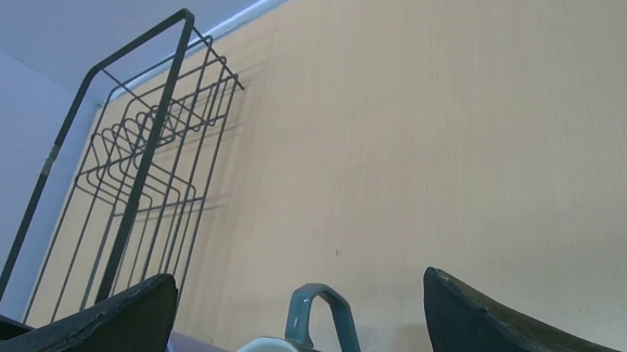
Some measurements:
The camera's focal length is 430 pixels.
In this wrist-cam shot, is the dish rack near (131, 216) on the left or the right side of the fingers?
left
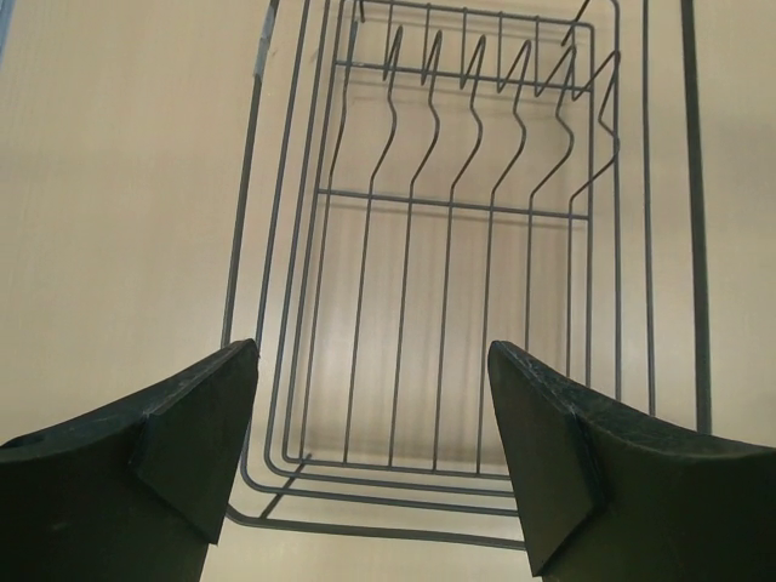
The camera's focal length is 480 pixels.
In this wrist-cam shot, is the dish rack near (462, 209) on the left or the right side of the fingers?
right
